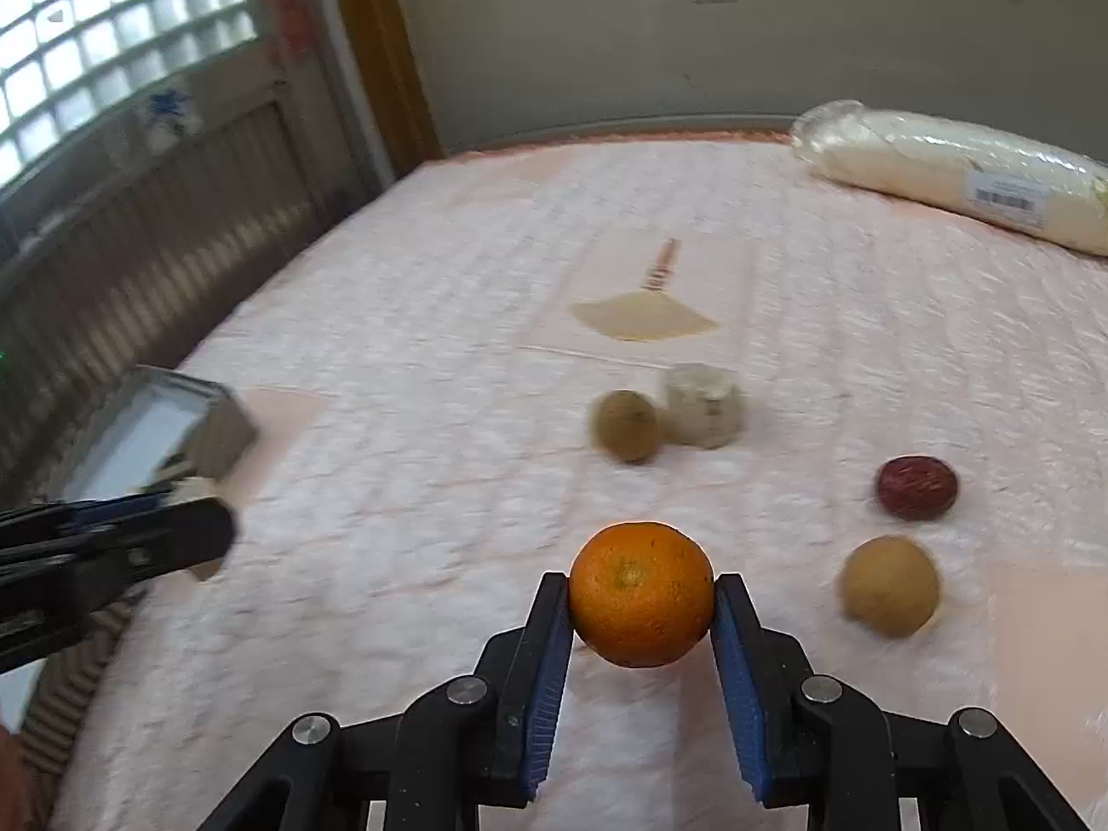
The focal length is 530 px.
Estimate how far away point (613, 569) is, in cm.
11.0
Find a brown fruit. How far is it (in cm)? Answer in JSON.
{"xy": [890, 581], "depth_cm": 11.8}
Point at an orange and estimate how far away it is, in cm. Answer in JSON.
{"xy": [639, 576], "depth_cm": 10.8}
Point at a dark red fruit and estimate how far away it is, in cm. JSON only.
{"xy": [918, 489], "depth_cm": 14.3}
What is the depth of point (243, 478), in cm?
21.8
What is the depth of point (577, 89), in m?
0.590
